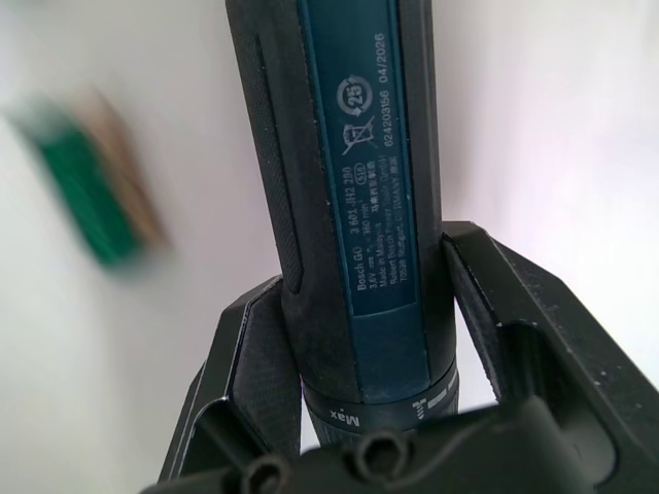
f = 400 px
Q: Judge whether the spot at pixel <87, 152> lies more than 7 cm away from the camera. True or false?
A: True.
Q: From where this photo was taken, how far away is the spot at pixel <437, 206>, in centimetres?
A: Approx. 7.3 cm.
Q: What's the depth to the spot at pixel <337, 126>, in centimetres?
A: Approx. 6.2 cm.
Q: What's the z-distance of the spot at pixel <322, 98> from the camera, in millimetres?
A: Approx. 61 mm.
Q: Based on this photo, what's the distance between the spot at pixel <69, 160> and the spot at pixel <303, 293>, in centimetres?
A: Approx. 8.5 cm.
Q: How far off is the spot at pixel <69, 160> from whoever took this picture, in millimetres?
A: Approx. 114 mm.
